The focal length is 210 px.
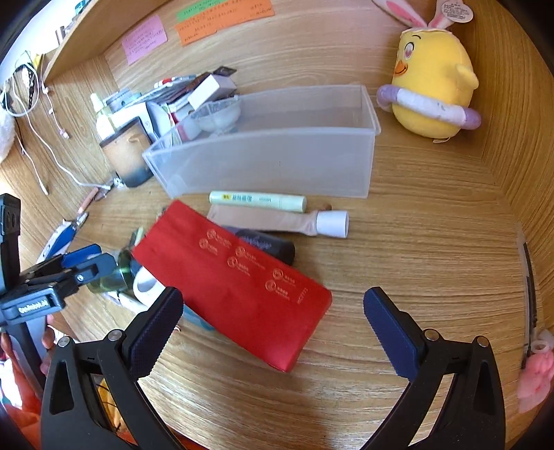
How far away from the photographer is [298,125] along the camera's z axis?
0.989ft

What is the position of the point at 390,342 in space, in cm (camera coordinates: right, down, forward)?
(4.9, 4.7, 7.1)

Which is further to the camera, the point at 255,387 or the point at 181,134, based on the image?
the point at 181,134

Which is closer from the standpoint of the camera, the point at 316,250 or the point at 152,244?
the point at 152,244

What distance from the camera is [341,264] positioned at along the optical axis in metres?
0.156

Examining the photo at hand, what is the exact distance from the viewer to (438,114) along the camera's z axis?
0.157 m

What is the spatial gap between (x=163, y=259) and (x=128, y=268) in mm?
75

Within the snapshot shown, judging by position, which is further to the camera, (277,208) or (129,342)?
(277,208)

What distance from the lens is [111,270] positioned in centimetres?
15.3

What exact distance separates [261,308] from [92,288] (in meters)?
0.188

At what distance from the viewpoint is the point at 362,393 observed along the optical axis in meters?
0.093

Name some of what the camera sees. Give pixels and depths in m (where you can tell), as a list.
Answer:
- pale green tube (258, 201): 0.208 m
- red pouch (232, 280): 0.120 m
- yellow plush chick (433, 87)
- clear plastic bin (277, 152)
- beige tube (277, 222): 0.189 m

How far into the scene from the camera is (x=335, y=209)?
19.3 cm

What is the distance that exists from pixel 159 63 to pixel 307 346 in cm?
59.5

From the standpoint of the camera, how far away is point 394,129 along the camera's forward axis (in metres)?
0.269

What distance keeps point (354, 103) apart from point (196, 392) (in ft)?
1.191

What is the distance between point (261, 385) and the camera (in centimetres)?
11.1

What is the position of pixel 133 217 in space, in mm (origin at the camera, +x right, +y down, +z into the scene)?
(-215, -20, 279)
